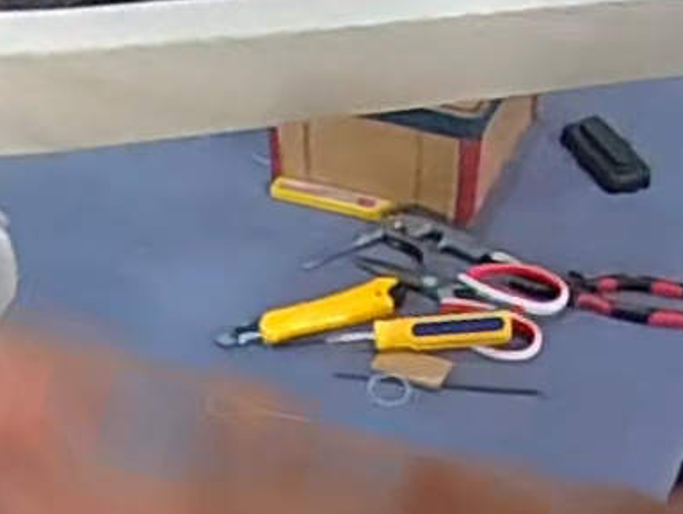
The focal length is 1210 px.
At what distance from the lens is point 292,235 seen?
112.0cm

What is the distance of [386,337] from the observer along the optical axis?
1.01 metres

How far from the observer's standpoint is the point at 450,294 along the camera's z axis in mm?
1060

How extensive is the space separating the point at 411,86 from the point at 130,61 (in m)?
0.10

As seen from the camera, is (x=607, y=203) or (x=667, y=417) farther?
(x=607, y=203)

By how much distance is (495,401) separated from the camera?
1.00 metres

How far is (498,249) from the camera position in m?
1.12

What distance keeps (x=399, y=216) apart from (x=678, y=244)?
30.7cm

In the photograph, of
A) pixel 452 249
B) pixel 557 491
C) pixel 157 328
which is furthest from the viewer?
pixel 452 249

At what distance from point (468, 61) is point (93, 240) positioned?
655 mm

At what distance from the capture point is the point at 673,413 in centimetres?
102.3

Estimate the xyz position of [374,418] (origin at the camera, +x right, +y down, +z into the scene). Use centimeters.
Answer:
(2.6, 13.0, 97.3)

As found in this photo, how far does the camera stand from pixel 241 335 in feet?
3.35

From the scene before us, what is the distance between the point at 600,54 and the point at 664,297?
67.4 cm

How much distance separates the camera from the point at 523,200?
1179 mm

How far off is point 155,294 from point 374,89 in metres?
0.60

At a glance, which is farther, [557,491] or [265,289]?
[265,289]

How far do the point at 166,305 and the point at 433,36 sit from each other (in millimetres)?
621

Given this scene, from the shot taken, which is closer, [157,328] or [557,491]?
[557,491]

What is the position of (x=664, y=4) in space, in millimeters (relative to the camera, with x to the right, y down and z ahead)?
(111, -87, 427)

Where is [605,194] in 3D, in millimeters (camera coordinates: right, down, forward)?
(258, -60, 1200)

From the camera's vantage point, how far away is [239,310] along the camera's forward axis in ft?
3.40

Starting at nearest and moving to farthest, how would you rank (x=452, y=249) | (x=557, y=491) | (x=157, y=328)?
(x=557, y=491), (x=157, y=328), (x=452, y=249)
